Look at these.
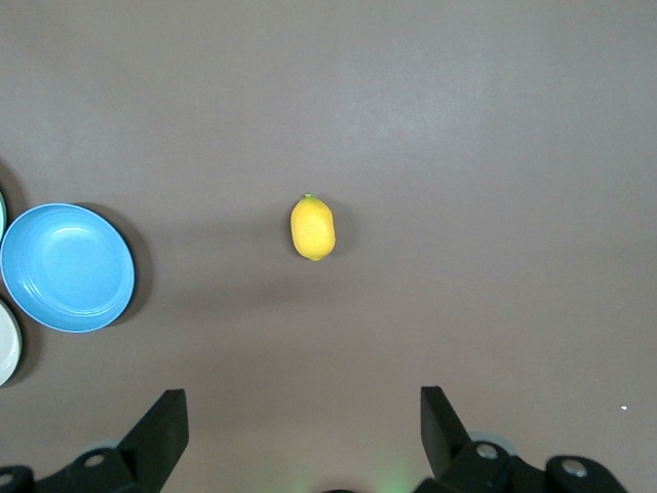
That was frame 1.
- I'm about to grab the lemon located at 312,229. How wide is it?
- 2.3 inches
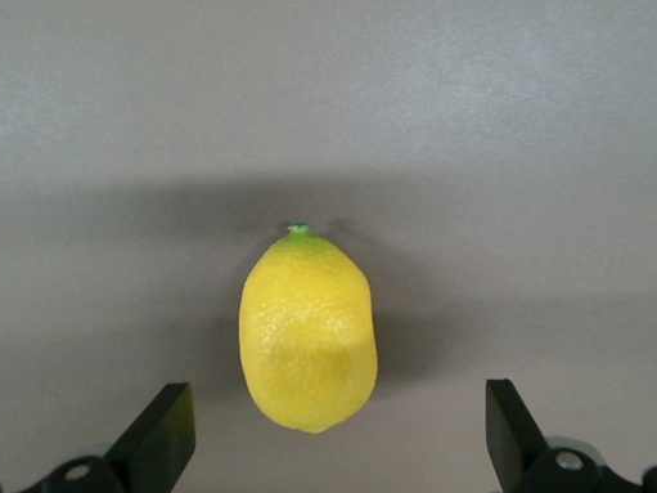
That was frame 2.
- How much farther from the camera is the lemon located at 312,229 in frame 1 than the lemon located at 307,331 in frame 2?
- 13.1 inches
